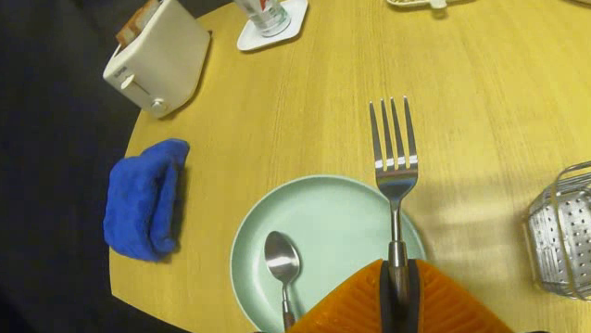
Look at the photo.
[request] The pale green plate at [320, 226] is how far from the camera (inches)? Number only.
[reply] 11.9
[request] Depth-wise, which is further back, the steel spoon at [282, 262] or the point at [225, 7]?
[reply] point at [225, 7]
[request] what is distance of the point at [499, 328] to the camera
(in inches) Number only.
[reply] 2.7
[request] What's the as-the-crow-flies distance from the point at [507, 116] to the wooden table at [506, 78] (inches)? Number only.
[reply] 2.3
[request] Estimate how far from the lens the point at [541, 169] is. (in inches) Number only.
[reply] 8.4
